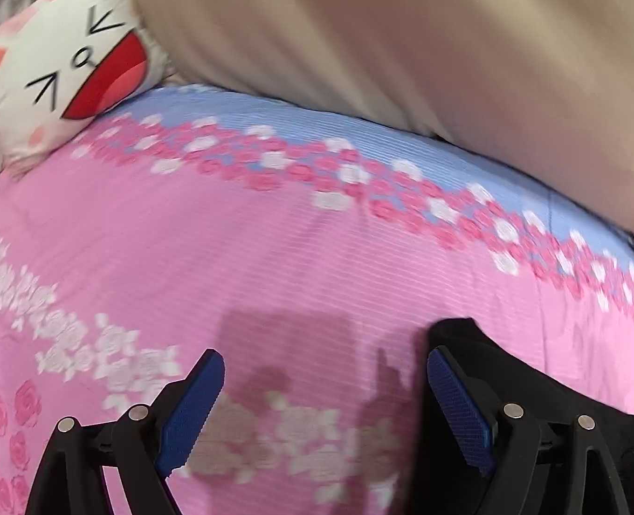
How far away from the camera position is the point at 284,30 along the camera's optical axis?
28.8cm

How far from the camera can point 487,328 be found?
8.10 inches

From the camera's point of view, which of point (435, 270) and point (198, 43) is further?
point (198, 43)

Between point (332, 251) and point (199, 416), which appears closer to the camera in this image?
point (199, 416)

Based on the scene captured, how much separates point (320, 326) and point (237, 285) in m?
0.068

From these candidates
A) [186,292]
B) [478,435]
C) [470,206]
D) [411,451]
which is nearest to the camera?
[478,435]

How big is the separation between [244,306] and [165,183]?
0.576 ft

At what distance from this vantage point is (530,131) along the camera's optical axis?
0.835 ft

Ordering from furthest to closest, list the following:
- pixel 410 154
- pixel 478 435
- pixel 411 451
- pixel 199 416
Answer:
pixel 410 154 > pixel 411 451 > pixel 199 416 > pixel 478 435

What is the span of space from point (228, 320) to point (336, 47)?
0.337 metres

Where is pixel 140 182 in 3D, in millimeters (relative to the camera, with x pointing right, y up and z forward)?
(-195, 85, 270)

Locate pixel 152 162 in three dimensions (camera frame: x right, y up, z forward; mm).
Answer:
(-198, 117, 295)

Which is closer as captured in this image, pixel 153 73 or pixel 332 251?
pixel 332 251

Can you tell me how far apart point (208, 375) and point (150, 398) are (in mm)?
90

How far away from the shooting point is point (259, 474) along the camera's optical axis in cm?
12.8

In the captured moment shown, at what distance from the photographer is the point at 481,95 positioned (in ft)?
0.828

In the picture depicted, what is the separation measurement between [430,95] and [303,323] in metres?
0.305

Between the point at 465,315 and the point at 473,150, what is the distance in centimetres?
27.6

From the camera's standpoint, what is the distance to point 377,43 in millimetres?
261

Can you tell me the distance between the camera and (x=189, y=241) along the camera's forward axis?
0.227m

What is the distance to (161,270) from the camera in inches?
8.08

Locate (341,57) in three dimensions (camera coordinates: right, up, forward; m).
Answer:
(0.028, 0.258, 0.307)

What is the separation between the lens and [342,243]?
0.244m
